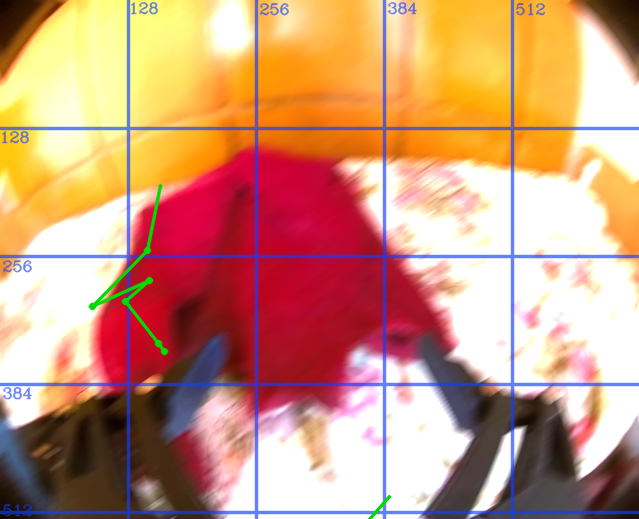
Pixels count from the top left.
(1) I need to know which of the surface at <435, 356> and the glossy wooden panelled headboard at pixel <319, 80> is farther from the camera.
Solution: the glossy wooden panelled headboard at pixel <319, 80>
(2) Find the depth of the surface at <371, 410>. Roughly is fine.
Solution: 16 centimeters
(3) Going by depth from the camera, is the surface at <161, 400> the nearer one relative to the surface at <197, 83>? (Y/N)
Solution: Y
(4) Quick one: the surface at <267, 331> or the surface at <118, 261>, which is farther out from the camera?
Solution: the surface at <118, 261>
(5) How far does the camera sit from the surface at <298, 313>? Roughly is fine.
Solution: 18 centimeters
